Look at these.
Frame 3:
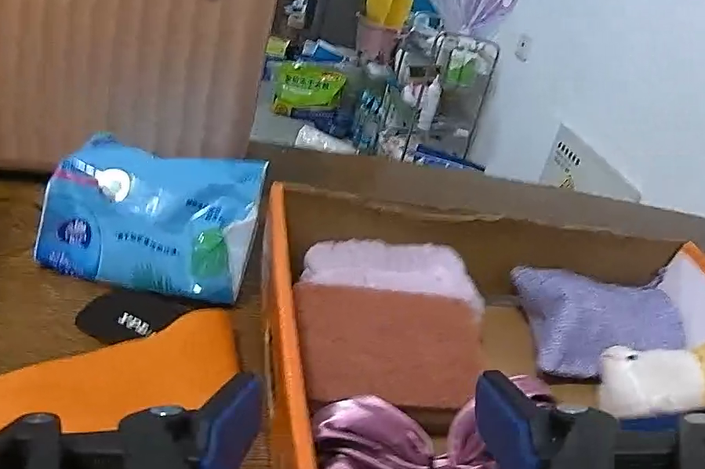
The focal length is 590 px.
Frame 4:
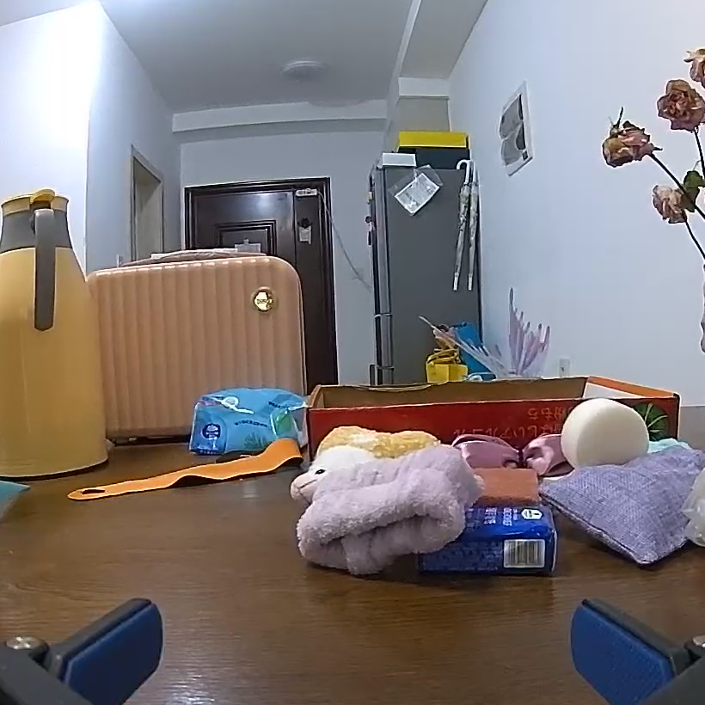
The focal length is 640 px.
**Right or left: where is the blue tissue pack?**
Right

